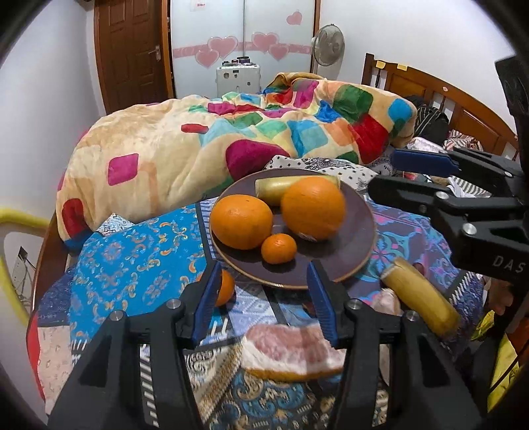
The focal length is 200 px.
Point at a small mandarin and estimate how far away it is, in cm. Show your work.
Pixel: (278, 249)
Edges: (260, 252), (296, 245)
Size in the image = √((296 − 260)² + (252 − 245)²) = 37 px
True size ≈ 3.3 cm
Depth = focal length × true size ÷ size in the image = 200 × 3.3 ÷ 37 = 17.8 cm
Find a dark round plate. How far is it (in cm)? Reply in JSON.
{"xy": [350, 251], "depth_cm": 19.8}
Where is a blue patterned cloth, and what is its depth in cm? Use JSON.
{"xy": [132, 258], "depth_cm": 20.4}
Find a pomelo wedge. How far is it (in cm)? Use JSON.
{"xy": [291, 354], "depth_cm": 12.3}
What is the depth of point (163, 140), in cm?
45.1
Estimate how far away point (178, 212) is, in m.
0.262
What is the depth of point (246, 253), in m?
0.201
